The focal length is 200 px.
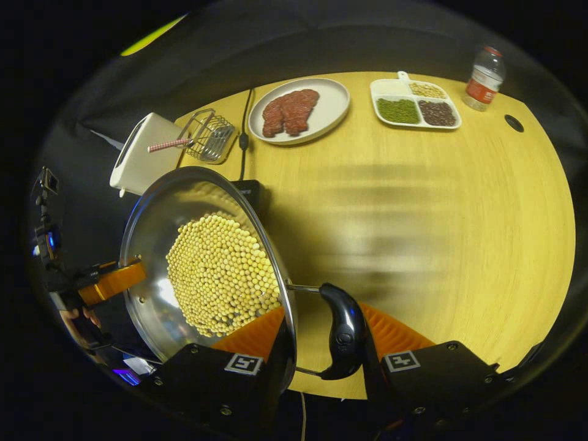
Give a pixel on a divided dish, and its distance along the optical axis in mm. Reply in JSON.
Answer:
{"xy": [416, 104], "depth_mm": 248}

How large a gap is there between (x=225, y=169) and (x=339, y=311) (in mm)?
383

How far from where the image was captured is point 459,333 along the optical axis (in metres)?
0.162

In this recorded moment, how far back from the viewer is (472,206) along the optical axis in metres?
0.197

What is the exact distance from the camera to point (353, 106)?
0.310 meters

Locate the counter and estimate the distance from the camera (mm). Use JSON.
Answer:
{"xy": [446, 233], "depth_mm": 209}

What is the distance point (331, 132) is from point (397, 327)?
33.6 cm

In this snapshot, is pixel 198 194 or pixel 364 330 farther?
pixel 198 194

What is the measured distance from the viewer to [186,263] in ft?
0.744

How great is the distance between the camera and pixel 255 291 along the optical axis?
18.2 cm

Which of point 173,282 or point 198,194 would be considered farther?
point 173,282

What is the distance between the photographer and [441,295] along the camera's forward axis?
7.62 inches

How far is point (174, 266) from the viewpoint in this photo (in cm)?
23.5

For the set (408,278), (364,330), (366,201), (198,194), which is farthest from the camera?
(366,201)

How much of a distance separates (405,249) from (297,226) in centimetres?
16.2

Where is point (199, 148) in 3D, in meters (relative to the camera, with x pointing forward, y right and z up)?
(0.360, -0.205, 0.172)

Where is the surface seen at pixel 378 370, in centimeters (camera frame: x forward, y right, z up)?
(5.4, 3.3, -7.2)

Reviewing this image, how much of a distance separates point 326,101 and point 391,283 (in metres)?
0.388

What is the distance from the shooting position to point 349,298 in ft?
0.304

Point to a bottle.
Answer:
(482, 76)
